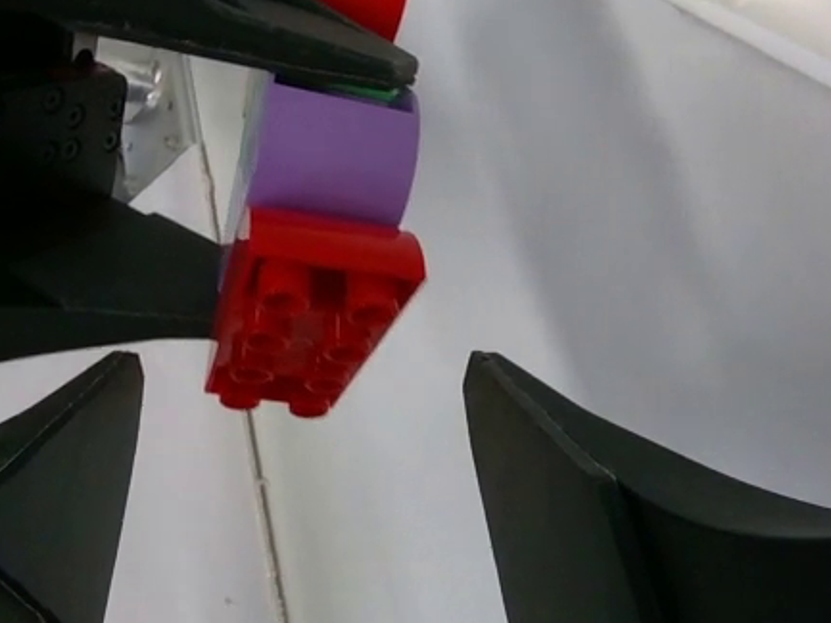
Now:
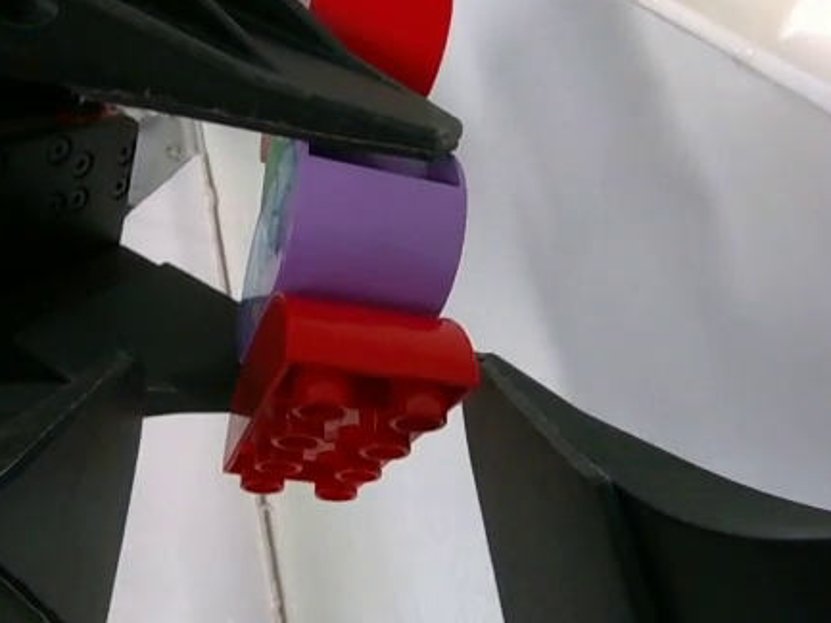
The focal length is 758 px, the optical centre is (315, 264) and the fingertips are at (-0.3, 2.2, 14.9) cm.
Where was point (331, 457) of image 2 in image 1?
[298, 361]
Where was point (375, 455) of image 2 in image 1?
[338, 356]
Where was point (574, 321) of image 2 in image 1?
[555, 290]
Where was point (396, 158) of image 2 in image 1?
[355, 88]
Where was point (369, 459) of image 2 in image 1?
[333, 362]
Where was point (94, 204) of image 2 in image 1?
[87, 155]
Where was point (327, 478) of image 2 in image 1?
[298, 390]
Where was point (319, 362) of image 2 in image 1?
[281, 256]
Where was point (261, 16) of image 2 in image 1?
out of view
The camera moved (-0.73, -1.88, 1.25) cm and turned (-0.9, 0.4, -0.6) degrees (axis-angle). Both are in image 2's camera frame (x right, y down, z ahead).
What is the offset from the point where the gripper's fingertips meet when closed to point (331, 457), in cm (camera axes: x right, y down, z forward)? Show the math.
Same point in image 1: (298, 361)
Lens distortion: small
With the camera's turn undone = (298, 361) rotated by (0.9, -0.4, 0.6) degrees = (292, 349)
Disparity in y = 349 - 457 = -108 px
Pixels from centre = 349 - 264 = 85 px
Depth = (focal length * move down - pixels from centre * move ahead) / disparity = (758 * (-1.88) - 85 * 1.25) / (-108) = (-1425.04 - 106.25) / (-108) = -1531.29 / (-108) = 14.2 cm
Right of the camera = (x - centre x) * depth / focal length = (331 - 315) * 14.2 / 758 = 0.3 cm
Down from the camera = (y - centre y) * depth / focal length = (457 - 264) * 14.2 / 758 = 3.6 cm
Offset = (right, down, depth) - fingertips = (0.3, 3.6, 14.2) - (-0.3, 2.2, 14.9) = (0.6, 1.4, -0.7) cm
If I closed now, would that point be between the fingertips? yes
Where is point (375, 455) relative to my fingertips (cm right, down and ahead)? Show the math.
Same point in image 1: (338, 356)
Lens distortion: small
With the camera's turn undone = (338, 356) rotated by (0.9, -0.4, 0.6) degrees = (332, 344)
Disparity in y = 344 - 455 = -111 px
Pixels from centre = 344 - 264 = 80 px
Depth = (focal length * move down - pixels from centre * move ahead) / disparity = (758 * (-1.88) - 80 * 1.25) / (-111) = (-1425.04 - 100) / (-111) = -1525.04 / (-111) = 13.7 cm
Right of the camera = (x - centre x) * depth / focal length = (375 - 315) * 13.7 / 758 = 1.1 cm
Down from the camera = (y - centre y) * depth / focal length = (455 - 264) * 13.7 / 758 = 3.5 cm
Offset = (right, down, depth) - fingertips = (1.1, 3.5, 13.7) - (-0.3, 2.2, 14.9) = (1.4, 1.3, -1.2) cm
If I closed now, would that point be between the fingertips? yes
